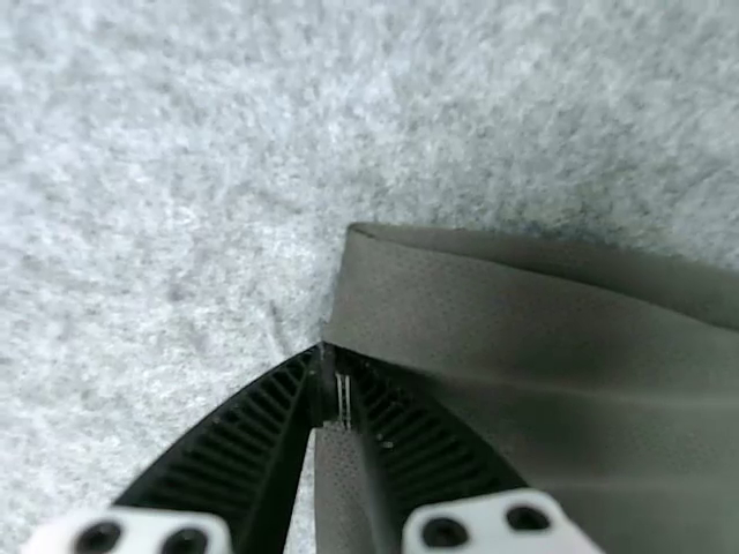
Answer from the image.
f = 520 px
1. What distance separates the spot at pixel (174,113) from the camera, in inches?
4.1
2. What distance separates the spot at pixel (298,176) from the camera, in inches?
4.3
3. What distance separates the spot at pixel (180,162) from the camera, in inches?
4.2
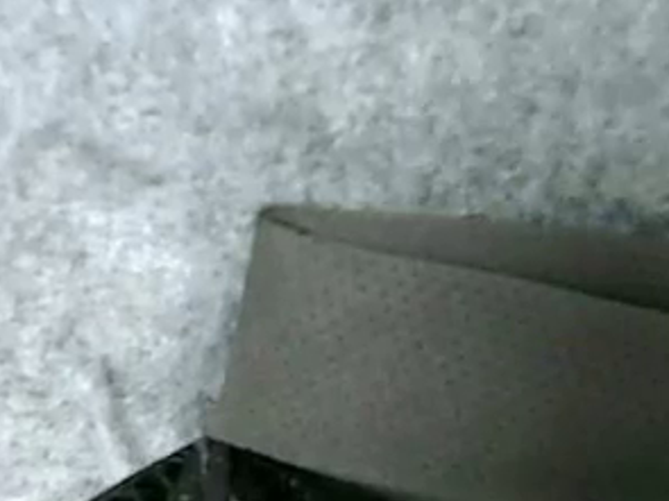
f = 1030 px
4. What distance separates the spot at pixel (57,46) from the camera, in inches?
4.1
5. What distance separates the spot at pixel (148,205) from the camera, in inches?
4.5
6. What distance separates the spot at pixel (189,334) from the camera, in inches?
4.8
